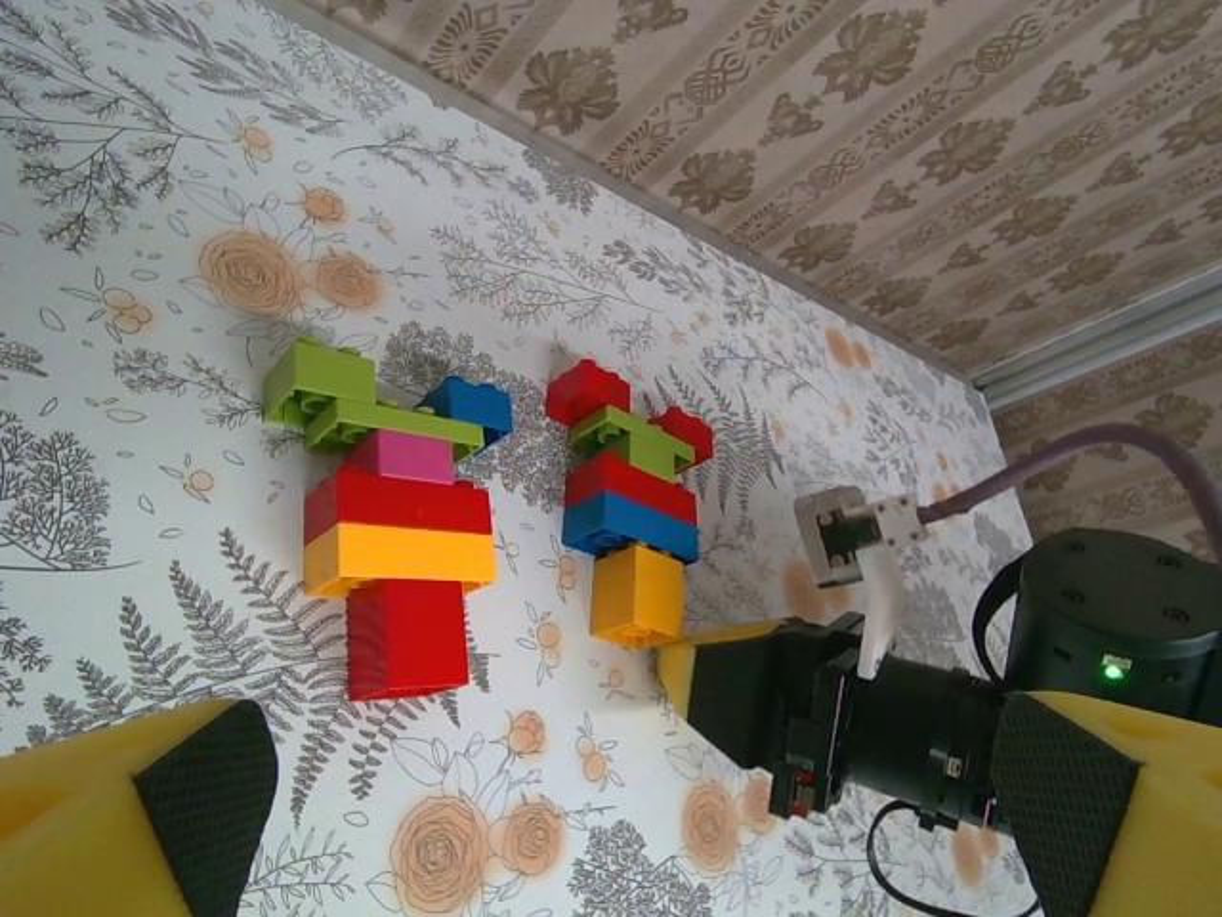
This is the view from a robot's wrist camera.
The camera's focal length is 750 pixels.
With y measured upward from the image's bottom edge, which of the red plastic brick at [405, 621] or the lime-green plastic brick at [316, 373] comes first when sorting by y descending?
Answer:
The lime-green plastic brick
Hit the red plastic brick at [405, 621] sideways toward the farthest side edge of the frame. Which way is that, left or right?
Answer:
Right
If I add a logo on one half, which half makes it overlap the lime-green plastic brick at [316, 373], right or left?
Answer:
Left
